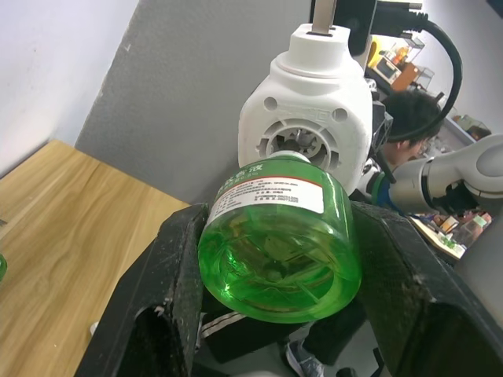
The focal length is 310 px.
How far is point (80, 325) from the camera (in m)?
0.33
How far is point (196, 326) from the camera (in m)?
0.07
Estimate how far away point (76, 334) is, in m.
0.32
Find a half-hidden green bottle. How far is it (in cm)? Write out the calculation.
Location: (278, 258)
Endpoints: (262, 160), (288, 322)
Size in pixels = √((288 − 262)² + (322 − 160)²) = 164 px
Real size ≈ 4.8 cm
Distance from the camera = focal length × real size / size in pixels = 310 × 4.8 / 164 = 9.1 cm
